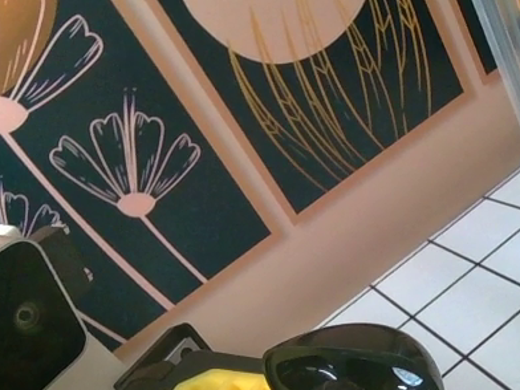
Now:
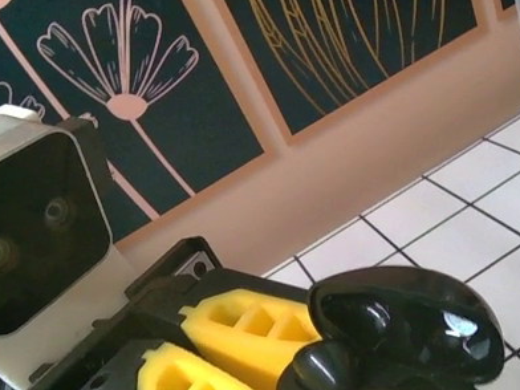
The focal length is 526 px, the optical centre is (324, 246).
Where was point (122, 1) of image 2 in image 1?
[126, 110]
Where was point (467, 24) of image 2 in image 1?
[454, 91]
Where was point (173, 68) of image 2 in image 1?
[177, 164]
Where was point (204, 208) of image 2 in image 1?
[217, 294]
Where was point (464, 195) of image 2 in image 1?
[471, 255]
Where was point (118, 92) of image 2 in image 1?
[127, 192]
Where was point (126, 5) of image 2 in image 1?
[130, 113]
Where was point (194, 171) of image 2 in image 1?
[204, 259]
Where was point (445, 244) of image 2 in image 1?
[457, 307]
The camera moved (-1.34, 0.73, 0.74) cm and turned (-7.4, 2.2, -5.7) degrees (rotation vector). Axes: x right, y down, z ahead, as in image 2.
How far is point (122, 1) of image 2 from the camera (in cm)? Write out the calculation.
Match in image 1: (126, 110)
Lens distortion: small
With the camera's turn undone = (126, 110) rotated by (7.4, -2.2, 5.7) degrees = (112, 10)
Parallax in x = 112 - 122 = -10 px
Pixels from centre = 112 - 324 = -212 px
Depth = (focal length · move right - pixels from centre · move ahead) / parallax = (526 · (-1.34) - (-212) · 0.74) / (-10) = (-704.84 - (-156.88)) / (-10) = -547.96 / (-10) = 54.8 cm
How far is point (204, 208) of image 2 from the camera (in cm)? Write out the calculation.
Match in image 1: (217, 294)
Lens distortion: small
With the camera's turn undone = (217, 294) rotated by (7.4, -2.2, 5.7) degrees = (195, 214)
Parallax in x = 195 - 204 = -9 px, too small to triangulate
Depth by eye ≈ 68.5 cm
